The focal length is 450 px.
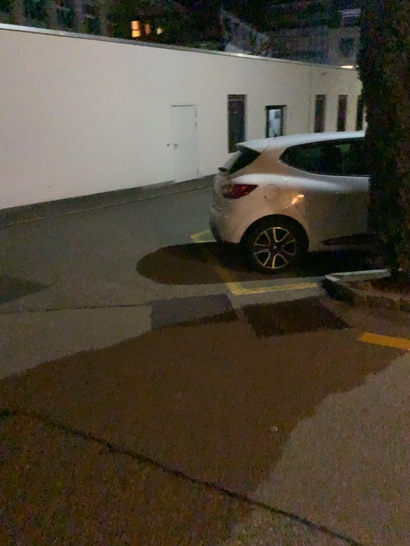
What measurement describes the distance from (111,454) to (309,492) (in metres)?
0.94

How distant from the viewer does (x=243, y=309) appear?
12.6 ft

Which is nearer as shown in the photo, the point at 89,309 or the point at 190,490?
the point at 190,490

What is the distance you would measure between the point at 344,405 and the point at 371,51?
244cm

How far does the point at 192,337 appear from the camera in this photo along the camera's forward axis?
3.42 m

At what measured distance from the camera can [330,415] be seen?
236cm

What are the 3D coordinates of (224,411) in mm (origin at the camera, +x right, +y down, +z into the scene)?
(109, 783, 2459)

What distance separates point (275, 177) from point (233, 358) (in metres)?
2.29

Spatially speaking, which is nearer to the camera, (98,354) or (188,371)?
(188,371)

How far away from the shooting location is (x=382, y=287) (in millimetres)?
3859

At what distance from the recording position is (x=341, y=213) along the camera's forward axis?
468 cm

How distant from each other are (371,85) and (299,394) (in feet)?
7.42

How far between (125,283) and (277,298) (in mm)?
1601

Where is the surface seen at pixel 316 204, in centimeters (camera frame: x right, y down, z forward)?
(114, -63, 462)

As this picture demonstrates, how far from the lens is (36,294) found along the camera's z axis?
4.53 m

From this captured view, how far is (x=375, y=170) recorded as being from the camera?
352cm

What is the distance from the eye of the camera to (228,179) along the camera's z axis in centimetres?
478

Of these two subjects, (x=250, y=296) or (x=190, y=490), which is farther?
(x=250, y=296)

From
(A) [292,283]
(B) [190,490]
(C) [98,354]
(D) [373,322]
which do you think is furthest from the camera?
(A) [292,283]

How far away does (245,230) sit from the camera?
4656 mm

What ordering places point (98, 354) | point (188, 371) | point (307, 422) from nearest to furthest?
point (307, 422)
point (188, 371)
point (98, 354)

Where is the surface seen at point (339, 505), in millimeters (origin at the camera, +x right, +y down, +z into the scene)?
(537, 947, 1802)

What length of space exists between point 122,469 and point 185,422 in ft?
1.41
